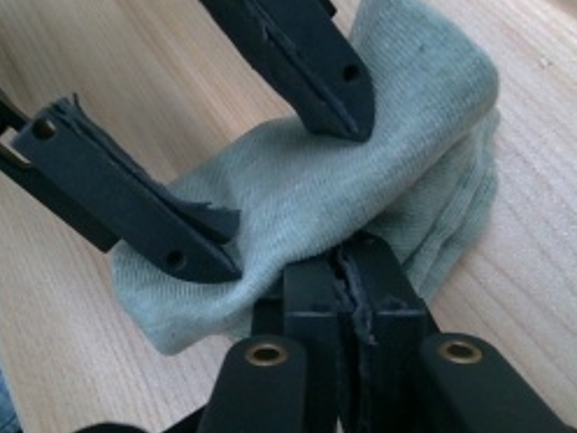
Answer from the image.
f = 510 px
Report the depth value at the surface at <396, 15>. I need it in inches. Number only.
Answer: 3.2
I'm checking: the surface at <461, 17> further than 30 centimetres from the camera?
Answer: No.
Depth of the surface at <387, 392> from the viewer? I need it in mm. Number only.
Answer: 62
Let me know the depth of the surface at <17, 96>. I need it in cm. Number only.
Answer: 17.2
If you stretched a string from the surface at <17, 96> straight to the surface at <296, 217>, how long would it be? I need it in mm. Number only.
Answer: 134
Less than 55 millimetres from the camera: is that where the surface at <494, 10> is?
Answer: No.
